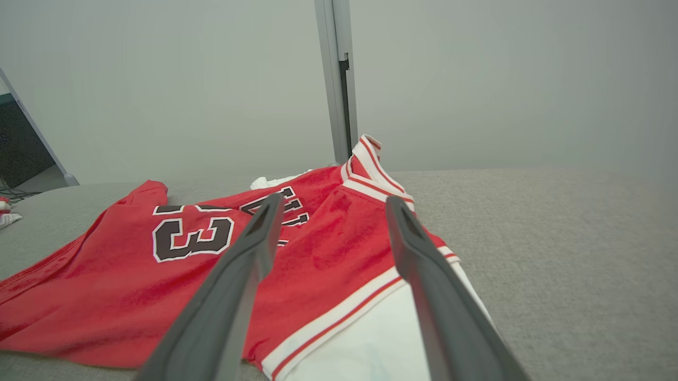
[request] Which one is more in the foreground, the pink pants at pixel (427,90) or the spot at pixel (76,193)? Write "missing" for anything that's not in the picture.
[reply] missing
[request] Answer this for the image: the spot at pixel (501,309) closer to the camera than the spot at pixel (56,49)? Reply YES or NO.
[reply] YES.
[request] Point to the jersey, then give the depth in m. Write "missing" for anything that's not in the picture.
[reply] (328,248), 0.214 m
